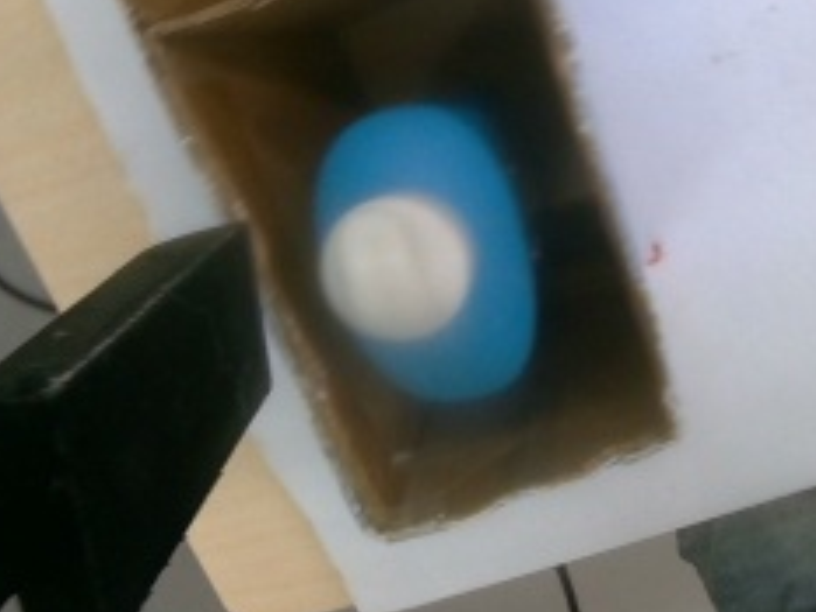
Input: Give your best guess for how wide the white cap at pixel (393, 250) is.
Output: Approximately 3.3 centimeters
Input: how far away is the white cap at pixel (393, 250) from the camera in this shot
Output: Approximately 16.2 centimeters
